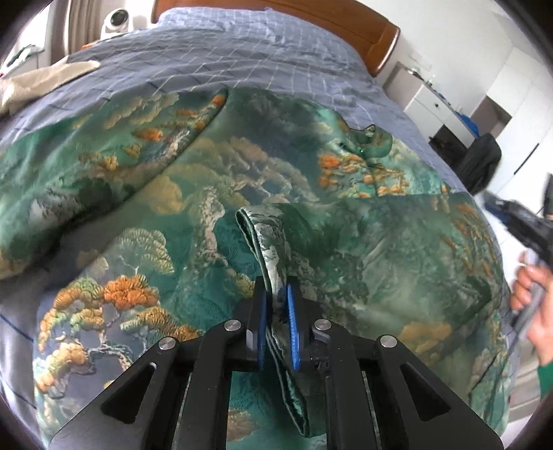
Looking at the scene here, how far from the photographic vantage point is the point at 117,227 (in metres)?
0.10

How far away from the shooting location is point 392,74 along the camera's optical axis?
4.050 ft

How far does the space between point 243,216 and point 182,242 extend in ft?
0.12

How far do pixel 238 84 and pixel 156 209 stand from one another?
285 millimetres

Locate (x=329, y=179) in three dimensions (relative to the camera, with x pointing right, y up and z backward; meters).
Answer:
(0.052, 0.047, -0.194)

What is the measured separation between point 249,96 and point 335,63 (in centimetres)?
100.4

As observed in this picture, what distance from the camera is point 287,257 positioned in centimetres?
12.0

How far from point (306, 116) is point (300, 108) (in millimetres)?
18

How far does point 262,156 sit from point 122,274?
5.40 inches

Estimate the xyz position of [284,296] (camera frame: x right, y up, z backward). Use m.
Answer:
(0.005, -0.032, -0.101)

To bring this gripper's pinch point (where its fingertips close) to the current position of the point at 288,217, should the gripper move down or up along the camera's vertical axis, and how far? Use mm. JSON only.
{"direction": "up", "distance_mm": 43}

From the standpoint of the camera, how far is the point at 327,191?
0.18 metres

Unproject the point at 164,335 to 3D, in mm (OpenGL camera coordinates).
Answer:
(-52, -50, -84)

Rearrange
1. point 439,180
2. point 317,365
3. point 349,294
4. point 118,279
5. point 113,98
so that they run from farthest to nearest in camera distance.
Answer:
point 439,180 → point 113,98 → point 349,294 → point 118,279 → point 317,365

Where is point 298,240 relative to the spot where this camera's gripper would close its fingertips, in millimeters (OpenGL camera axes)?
(16, 29, -3)

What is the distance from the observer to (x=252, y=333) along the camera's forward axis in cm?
7.1

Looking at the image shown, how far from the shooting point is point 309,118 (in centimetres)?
23.9

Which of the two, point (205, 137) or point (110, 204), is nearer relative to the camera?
point (110, 204)

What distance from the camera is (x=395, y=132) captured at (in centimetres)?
44.9

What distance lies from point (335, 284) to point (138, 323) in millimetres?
121

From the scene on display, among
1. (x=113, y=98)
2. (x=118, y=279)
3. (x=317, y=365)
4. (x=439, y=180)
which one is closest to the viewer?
(x=317, y=365)

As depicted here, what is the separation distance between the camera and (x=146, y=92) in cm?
19.6

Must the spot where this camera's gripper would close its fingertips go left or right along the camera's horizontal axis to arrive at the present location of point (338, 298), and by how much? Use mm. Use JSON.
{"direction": "right", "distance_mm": 43}

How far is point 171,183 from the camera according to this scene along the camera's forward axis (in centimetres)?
12.4

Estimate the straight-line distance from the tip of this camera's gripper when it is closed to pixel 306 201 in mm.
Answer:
70

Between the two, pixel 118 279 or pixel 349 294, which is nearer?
pixel 118 279
